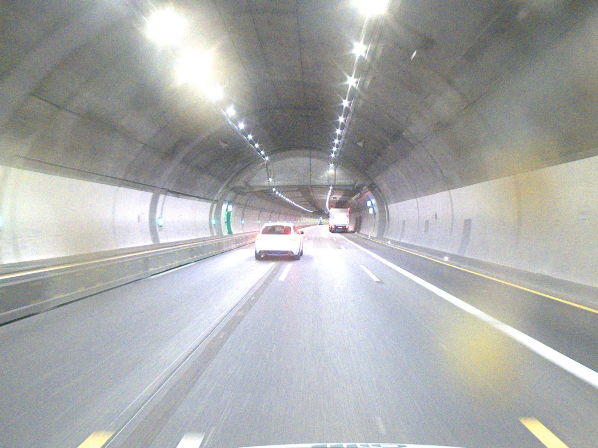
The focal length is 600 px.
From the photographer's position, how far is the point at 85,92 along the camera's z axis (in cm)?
2083

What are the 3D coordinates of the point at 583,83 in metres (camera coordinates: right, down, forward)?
(6.34, -2.99, 13.14)

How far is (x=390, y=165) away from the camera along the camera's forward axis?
42.1 meters

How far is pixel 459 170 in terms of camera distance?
2680cm

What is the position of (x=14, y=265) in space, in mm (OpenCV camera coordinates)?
(-8702, 1210, 18909)

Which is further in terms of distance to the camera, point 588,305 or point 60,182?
point 60,182

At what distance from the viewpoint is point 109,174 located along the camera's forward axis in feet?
92.9

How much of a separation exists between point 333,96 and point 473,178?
1009cm

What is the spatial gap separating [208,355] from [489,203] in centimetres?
1887

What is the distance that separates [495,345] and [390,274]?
32.7 ft

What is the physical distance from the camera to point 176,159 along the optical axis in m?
37.2

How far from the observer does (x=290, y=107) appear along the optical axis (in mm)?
37903

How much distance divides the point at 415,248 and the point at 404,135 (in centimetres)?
645

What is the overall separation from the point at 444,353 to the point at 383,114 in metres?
24.6

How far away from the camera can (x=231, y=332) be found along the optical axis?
27.7ft

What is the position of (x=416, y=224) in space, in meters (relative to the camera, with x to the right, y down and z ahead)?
(8.02, 0.02, 40.78)

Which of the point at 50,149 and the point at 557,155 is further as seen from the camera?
the point at 50,149

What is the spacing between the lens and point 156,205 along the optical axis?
38042 mm

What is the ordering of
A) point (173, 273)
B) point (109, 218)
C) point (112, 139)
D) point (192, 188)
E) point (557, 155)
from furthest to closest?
point (192, 188)
point (109, 218)
point (112, 139)
point (173, 273)
point (557, 155)

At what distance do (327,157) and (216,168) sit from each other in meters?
14.4

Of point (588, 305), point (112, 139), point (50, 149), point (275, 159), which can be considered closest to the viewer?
point (588, 305)

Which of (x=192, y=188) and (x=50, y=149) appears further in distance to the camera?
(x=192, y=188)

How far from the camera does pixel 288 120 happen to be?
41.9 m
